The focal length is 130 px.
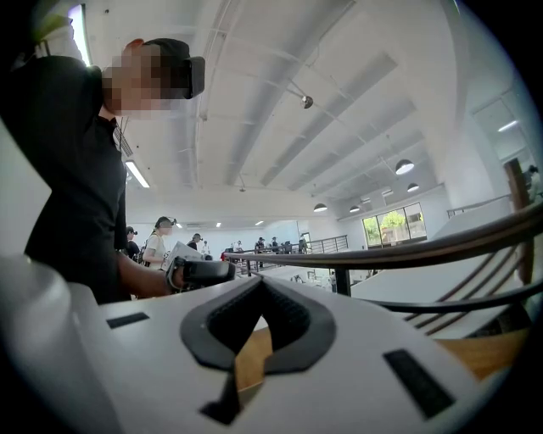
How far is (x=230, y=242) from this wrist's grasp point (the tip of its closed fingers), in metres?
5.449

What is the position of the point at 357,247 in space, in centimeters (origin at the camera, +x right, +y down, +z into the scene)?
(434.8, 150.8, 544.8)

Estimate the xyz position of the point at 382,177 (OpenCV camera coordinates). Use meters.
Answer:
(4.960, -1.699, 4.392)

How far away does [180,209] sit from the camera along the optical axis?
3903 millimetres

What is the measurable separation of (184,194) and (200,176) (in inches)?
36.45

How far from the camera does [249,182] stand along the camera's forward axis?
195.62 inches

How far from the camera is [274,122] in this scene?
2585 mm

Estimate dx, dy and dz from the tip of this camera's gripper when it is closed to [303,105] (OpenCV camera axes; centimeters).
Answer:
(50.3, -164.7, 135.9)

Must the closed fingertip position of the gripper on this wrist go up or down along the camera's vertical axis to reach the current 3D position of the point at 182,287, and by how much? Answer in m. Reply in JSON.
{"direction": "down", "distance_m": 0.083}

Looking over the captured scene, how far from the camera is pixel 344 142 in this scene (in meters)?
3.213

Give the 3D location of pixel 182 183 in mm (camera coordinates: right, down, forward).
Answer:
(-2955, -1133, 3862)

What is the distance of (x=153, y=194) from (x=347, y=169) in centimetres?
716.6

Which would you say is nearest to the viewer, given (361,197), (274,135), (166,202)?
(274,135)

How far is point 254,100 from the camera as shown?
6.439 ft

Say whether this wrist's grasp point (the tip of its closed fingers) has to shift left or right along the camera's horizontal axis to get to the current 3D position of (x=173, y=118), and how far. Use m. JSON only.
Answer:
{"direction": "left", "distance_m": 1.810}

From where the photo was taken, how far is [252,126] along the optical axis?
8.493 ft

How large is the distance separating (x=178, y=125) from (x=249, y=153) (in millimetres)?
1800

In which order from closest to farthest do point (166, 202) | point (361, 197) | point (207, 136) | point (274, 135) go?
point (207, 136), point (274, 135), point (166, 202), point (361, 197)

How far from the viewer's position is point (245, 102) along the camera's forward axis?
6.540 ft

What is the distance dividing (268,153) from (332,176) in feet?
9.264

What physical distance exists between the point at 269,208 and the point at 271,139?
2690mm

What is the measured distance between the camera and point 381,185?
449.4 centimetres

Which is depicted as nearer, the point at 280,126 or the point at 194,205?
the point at 280,126

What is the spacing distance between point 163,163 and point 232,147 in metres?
1.953

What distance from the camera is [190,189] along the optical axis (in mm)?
4140

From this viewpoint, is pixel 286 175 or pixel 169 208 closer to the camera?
pixel 169 208

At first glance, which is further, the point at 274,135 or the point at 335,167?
the point at 335,167
